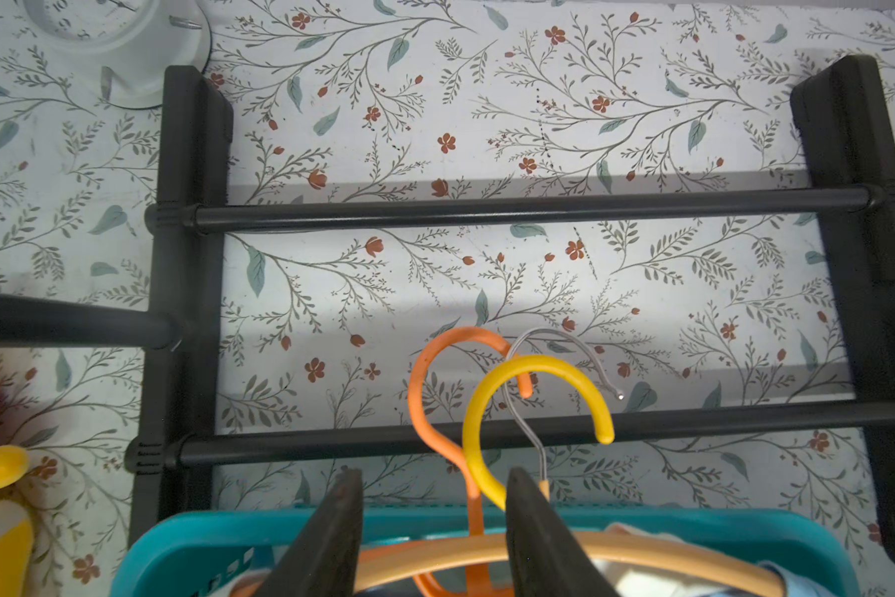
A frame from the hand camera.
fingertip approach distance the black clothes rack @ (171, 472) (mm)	87
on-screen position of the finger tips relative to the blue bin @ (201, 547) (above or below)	above
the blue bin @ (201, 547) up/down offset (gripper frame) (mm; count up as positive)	-82
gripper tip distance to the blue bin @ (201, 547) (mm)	142
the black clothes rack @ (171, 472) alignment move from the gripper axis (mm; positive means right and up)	-180, -111
